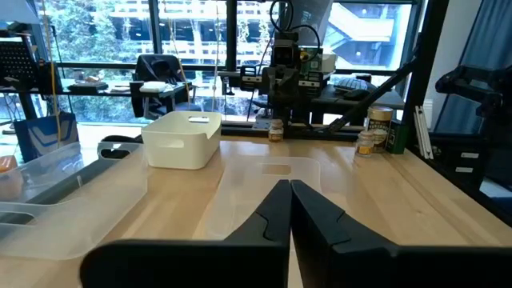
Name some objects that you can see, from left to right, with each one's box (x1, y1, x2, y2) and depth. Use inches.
- clear plastic bin: [0, 142, 147, 260]; 12.0 in
- blue bag: [14, 112, 78, 162]; 93.4 in
- black office chair: [132, 54, 202, 118]; 114.1 in
- clear plastic bin: [205, 156, 321, 239]; 19.8 in
- computer mouse: [342, 90, 370, 101]; 40.2 in
- small spice jar: [355, 130, 374, 158]; 24.5 in
- brown canister: [367, 106, 393, 153]; 25.1 in
- green can: [386, 120, 409, 154]; 25.4 in
- blue curtain: [435, 0, 512, 134]; 91.0 in

